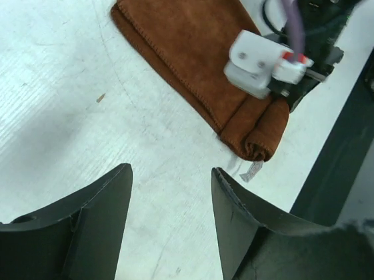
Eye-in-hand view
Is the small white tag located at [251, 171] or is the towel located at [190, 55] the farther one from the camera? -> The small white tag
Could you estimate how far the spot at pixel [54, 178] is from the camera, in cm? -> 24.8 cm
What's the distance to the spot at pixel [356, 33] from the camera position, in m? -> 0.521 m
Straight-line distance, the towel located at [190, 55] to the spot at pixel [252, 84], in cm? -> 11.8 cm
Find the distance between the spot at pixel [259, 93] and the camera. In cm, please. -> 23.2 cm
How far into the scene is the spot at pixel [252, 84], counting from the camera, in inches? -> 8.9 in
